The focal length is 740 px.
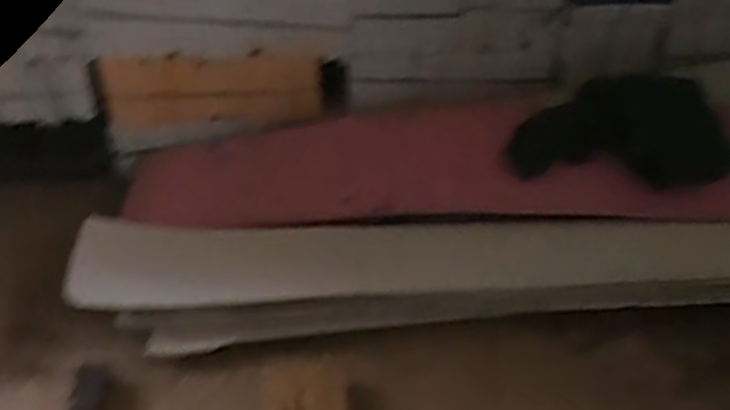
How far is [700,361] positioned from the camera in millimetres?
1279

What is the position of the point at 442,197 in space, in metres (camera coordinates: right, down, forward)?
(0.176, -0.018, 1.676)

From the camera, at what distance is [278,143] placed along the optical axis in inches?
63.57

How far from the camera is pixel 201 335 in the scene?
1225 mm

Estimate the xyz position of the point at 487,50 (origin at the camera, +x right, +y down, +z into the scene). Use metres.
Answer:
(0.263, -0.331, 1.586)

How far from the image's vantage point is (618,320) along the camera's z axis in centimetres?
126.4

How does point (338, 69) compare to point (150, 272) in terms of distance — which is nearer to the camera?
point (150, 272)

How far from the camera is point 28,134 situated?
1.53m

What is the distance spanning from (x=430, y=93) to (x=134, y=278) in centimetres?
72.7

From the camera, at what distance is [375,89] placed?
62.56 inches

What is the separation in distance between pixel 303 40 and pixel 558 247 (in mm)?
660

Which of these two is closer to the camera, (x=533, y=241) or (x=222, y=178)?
(x=533, y=241)

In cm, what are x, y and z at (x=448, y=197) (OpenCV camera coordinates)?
(18.8, -1.8, 167.4)

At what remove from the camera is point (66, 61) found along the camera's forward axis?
149.6 cm

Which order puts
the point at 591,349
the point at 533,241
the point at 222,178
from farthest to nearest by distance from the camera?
the point at 222,178, the point at 533,241, the point at 591,349

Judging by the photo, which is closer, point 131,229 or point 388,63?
point 131,229

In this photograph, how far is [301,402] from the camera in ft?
3.62

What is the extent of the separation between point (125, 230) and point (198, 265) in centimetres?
14.6

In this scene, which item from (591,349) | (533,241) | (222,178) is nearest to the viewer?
(591,349)

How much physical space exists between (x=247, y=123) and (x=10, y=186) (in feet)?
1.65

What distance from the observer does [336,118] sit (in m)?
1.62

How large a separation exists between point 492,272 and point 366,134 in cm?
41.8

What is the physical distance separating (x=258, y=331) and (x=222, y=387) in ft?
0.48
